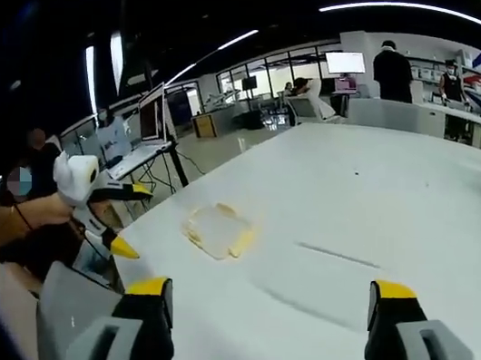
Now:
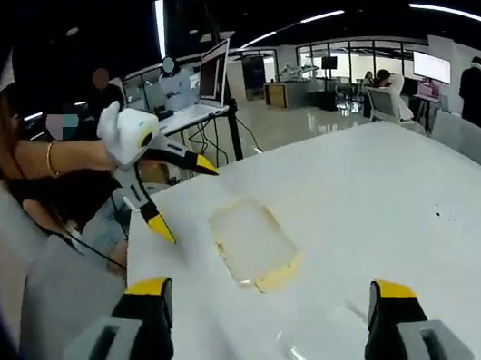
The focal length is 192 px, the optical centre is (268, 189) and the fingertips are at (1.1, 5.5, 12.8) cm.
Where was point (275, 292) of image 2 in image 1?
[245, 254]
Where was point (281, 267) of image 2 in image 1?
[244, 237]
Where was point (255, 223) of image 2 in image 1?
[217, 218]
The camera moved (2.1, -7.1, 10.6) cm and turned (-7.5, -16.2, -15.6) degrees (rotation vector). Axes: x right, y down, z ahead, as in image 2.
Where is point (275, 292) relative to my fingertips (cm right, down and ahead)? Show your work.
Match in image 1: (245, 254)
Lens distortion: too large to triangulate
Depth ≈ 23.1 cm
Right of the camera ≈ 0.9 cm
Down from the camera ≈ 13.8 cm
From the fingertips = (right, down, depth) − fingertips = (0.9, 13.8, 23.1) − (1.1, 5.5, 12.8) = (-0.2, 8.3, 10.3) cm
Is that point where the fingertips would close? no
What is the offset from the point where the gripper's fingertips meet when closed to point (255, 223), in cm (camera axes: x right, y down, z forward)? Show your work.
Match in image 1: (217, 218)
Lens distortion: small
Corrected for the turn = (217, 218) rotated by (7.5, 16.2, 15.6) degrees = (270, 185)
Parallax in y = 185 − 223 = -38 px
Pixels from centre = 185 − 189 = -4 px
Depth = (focal length × move down − pixels from centre × move ahead) / parallax = (192 × (-7.1) − (-4) × 10.6) / (-38) = (-1363.2 − (-42.4)) / (-38) = -1320.8 / (-38) = 34.8 cm
Right of the camera ≈ -2.5 cm
Down from the camera ≈ 6.2 cm
From the fingertips = (right, down, depth) − fingertips = (-2.5, 6.2, 34.8) − (1.1, 5.5, 12.8) = (-3.6, 0.7, 22.0) cm
Is that point where the fingertips would close? no
